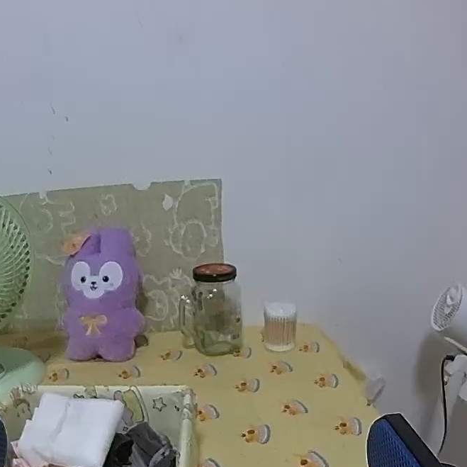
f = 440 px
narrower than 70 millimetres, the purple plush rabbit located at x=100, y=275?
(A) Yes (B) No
B
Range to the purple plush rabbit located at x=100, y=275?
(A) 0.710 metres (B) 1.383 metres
A
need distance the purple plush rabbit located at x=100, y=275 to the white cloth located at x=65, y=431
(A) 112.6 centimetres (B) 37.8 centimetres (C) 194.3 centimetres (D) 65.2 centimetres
B
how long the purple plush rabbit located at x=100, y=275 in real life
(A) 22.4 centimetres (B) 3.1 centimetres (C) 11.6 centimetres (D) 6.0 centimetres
A
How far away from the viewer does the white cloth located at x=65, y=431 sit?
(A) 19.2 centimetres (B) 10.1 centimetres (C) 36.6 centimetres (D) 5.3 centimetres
C
